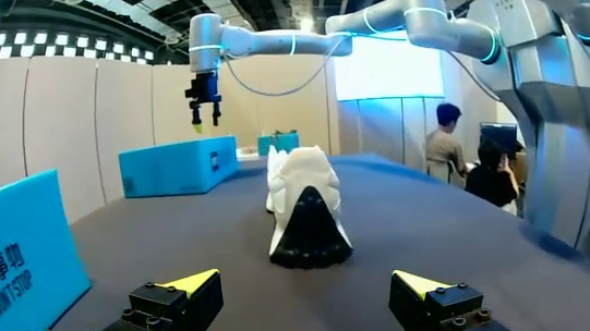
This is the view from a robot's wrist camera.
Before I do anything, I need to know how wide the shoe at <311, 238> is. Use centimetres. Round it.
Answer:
about 8cm
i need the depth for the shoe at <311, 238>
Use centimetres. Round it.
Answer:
about 23cm
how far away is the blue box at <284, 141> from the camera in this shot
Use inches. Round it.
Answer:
about 74in
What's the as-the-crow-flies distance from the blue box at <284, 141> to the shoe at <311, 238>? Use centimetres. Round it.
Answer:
about 173cm
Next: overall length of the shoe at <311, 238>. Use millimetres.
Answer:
about 125mm
